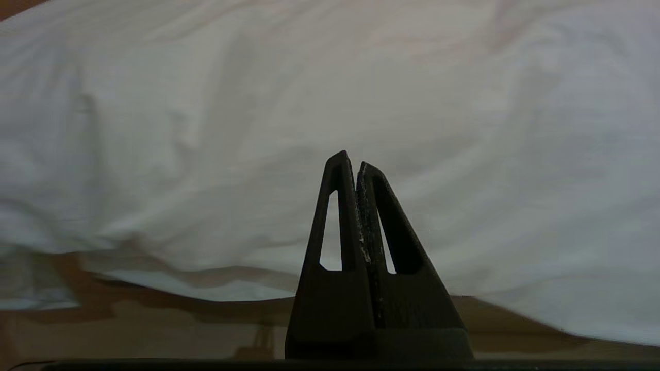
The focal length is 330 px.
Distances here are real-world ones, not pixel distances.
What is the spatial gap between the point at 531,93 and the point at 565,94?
30mm

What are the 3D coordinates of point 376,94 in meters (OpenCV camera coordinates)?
(0.042, -0.086, 0.309)

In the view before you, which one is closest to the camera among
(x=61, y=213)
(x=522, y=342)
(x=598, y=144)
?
(x=598, y=144)

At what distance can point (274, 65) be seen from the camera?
1.076ft

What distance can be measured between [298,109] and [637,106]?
1.027 feet

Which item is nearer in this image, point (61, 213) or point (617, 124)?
point (617, 124)

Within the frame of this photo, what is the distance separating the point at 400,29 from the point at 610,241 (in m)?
0.288

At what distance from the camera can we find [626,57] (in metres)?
0.331

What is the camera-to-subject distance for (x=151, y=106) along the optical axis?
315 mm

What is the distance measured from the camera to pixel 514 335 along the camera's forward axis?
2.386ft

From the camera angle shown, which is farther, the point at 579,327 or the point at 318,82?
the point at 579,327

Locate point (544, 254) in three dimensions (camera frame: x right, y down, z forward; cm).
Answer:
(20.3, 6.4, 31.2)

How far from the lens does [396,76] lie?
1.041 ft

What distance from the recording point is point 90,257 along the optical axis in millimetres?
473

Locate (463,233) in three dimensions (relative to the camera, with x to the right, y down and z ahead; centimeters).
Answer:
(12.7, 4.4, 31.7)

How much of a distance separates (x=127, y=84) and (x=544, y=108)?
39.7 centimetres

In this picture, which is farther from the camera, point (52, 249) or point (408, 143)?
point (52, 249)

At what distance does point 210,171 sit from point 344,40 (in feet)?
0.619

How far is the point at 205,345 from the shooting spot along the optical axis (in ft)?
2.338

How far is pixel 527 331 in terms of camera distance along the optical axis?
0.718 metres

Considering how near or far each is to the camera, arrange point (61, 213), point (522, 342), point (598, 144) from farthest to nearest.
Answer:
point (522, 342), point (61, 213), point (598, 144)

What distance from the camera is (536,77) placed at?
322 millimetres

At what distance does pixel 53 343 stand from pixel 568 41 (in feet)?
3.447
